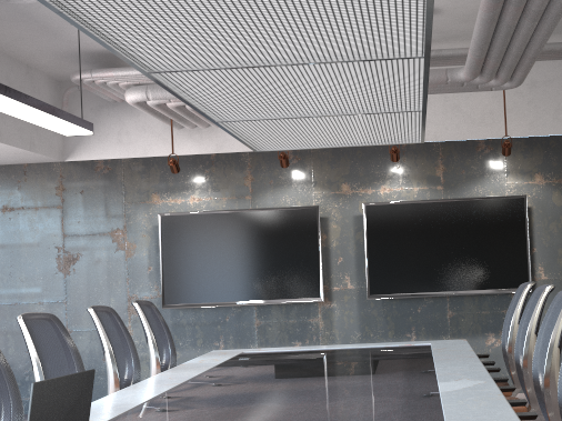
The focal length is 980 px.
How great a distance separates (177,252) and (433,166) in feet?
8.86

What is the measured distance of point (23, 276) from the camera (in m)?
10.3

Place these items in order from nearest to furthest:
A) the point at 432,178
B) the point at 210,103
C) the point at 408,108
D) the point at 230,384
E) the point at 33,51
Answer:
the point at 230,384 < the point at 210,103 < the point at 408,108 < the point at 33,51 < the point at 432,178

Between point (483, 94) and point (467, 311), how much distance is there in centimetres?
217

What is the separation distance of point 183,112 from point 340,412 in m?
5.58

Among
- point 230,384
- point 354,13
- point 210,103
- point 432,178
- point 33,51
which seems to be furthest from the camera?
point 432,178

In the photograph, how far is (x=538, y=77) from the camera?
967cm

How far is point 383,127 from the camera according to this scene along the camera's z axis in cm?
702

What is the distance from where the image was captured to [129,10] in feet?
12.3

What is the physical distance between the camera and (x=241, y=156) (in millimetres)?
10033

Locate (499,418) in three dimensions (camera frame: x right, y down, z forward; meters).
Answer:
(0.79, 0.76, 3.51)

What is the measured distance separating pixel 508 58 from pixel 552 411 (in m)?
3.29

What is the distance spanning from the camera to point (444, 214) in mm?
9600

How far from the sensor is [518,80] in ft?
26.3

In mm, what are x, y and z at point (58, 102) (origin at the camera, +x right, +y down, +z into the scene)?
(-2227, -1080, 10212)

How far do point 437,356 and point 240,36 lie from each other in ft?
8.89

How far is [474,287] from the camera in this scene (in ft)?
31.2

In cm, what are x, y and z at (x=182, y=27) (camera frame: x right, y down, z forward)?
(-39, -73, 401)

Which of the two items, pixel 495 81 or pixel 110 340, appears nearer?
pixel 110 340

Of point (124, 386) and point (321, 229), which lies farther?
point (321, 229)

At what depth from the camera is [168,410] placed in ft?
14.1

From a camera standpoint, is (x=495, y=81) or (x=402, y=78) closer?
(x=402, y=78)

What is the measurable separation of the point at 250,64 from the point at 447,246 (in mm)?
5290
